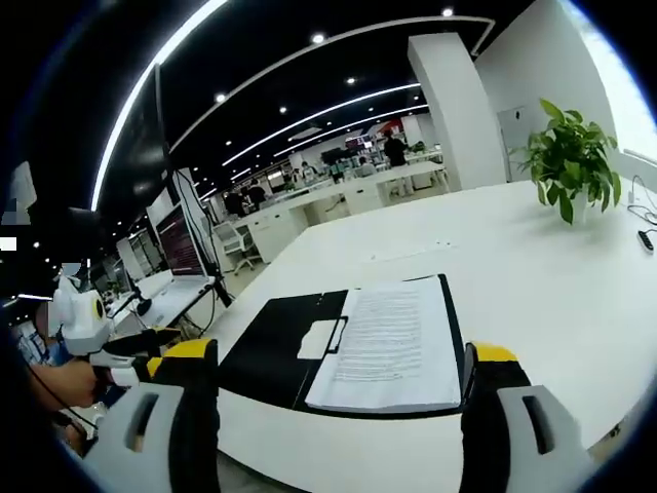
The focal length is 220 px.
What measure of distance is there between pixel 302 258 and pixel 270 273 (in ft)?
0.466

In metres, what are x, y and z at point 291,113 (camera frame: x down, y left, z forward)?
(-3.237, 1.068, 4.250)

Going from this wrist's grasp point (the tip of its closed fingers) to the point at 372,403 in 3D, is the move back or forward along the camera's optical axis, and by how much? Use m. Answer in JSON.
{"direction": "forward", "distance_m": 0.107}

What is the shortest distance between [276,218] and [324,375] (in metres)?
2.641

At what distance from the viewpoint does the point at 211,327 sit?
1.896 feet

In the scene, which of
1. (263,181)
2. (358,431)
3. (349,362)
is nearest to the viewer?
(358,431)

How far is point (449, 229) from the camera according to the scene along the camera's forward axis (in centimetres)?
64.7

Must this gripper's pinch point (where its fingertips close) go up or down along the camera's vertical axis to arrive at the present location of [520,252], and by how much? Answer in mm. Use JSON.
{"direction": "up", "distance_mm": 62}

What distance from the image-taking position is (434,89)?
6.214 ft

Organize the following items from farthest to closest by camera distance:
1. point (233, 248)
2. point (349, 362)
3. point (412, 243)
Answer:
point (233, 248)
point (412, 243)
point (349, 362)

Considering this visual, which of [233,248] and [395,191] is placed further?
[395,191]

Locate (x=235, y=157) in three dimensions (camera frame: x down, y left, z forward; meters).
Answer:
(-2.662, 2.849, 5.232)

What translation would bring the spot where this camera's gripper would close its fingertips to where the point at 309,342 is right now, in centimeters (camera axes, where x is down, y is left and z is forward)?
(11.7, 5.8, 27.7)

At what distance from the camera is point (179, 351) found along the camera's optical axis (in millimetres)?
78

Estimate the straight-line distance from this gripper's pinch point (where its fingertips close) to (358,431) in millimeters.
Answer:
188

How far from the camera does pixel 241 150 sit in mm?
5052

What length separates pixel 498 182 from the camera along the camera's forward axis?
219.2cm

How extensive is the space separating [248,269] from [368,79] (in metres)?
4.508

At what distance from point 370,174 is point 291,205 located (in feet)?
6.491

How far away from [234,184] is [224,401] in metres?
6.547

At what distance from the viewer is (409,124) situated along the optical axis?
18.412 ft

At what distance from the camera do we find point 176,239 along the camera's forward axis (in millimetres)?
574

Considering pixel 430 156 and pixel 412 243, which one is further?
pixel 430 156

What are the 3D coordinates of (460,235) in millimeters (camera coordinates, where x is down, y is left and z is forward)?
(-50, -374, 581)

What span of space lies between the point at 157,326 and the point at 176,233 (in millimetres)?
302

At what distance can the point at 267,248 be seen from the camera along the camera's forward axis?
2.951 meters

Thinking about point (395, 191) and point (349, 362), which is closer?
point (349, 362)
